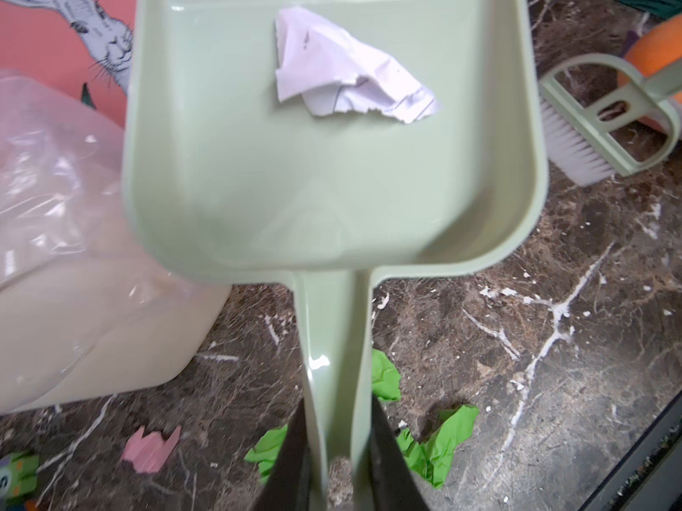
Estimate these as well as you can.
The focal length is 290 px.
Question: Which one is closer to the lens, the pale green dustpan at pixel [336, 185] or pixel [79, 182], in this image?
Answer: The pale green dustpan at pixel [336, 185] is the nearer one.

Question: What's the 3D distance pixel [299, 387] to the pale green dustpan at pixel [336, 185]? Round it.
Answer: Looks like 0.30 m.

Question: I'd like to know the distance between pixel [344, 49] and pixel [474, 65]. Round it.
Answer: My estimate is 0.05 m.

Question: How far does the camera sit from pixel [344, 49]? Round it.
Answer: That's 0.10 m.

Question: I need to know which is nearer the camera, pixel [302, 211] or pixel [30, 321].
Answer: The nearer one is pixel [302, 211].

